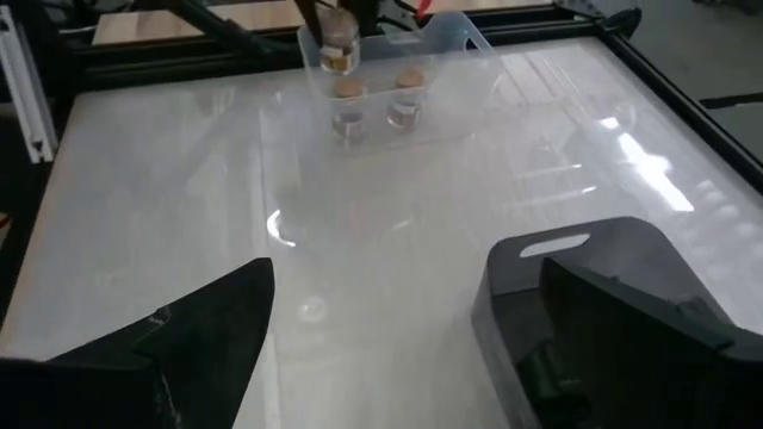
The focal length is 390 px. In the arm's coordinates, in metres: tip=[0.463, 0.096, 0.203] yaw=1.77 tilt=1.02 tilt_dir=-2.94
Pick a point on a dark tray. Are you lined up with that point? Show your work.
Dark tray: pixel (515, 315)
Going straight down, the gripper lands at: (392, 418)
Offset right in the picture ≈ 0.100 m
Offset up in the picture ≈ 0.076 m
Picture right, in the arm's axes = (cos(yaw), sin(yaw)) = (cos(1.77), sin(1.77)) = (-0.198, 0.980)
Picture up, in the arm's axes = (-sin(yaw), cos(yaw)) = (-0.980, -0.198)
Move = offset right × picture right + offset up × picture up = 0.100 × (-0.198, 0.980) + 0.076 × (-0.980, -0.198) = (-0.094, 0.083) m
Target = tip + move = (0.463, 0.096) + (-0.094, 0.083) = (0.369, 0.179) m
Distance to move = √((-0.094)² + 0.083²) = 0.125 m
Lined up (within 0.02 m)? 0.125 ≥ 0.02, so no
